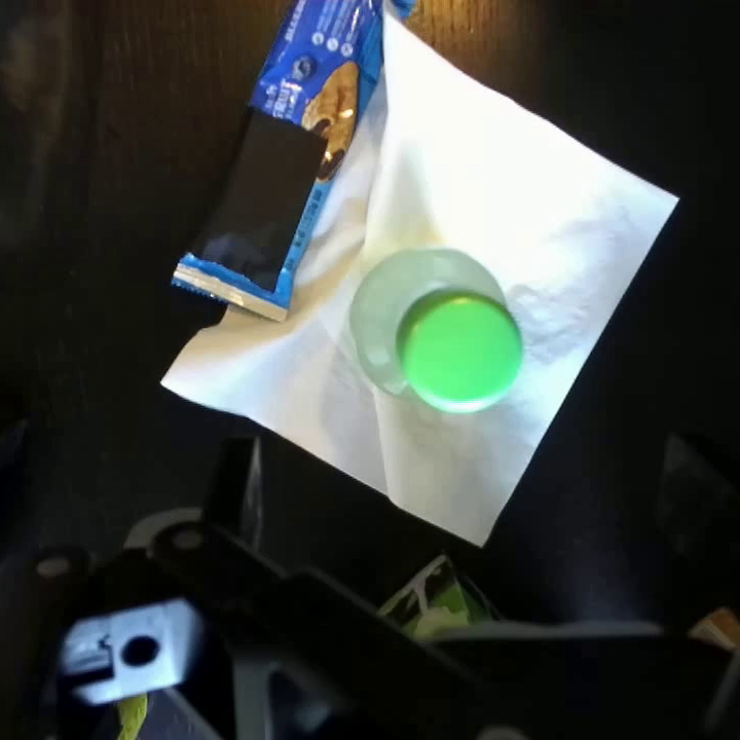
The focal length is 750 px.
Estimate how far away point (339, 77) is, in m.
0.295
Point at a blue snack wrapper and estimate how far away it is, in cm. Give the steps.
Position in the image: (321, 73)
Edge pixels: (247, 130), (339, 166)
Apparent size = √((339 - 247)² + (166 - 130)²) = 99 px
Actual size ≈ 4.0 cm
Distance from the camera = focal length × actual size / apparent size = 750 × 4.0 / 99 = 30.3 cm
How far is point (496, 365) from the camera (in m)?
0.154
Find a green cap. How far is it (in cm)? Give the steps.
Position in the image: (457, 335)
Edge pixels: (398, 352), (522, 352)
Apparent size = 522 - 398 = 124 px
Actual size ≈ 2.5 cm
Distance from the camera = focal length × actual size / apparent size = 750 × 2.5 / 124 = 15.1 cm
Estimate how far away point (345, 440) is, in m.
0.324
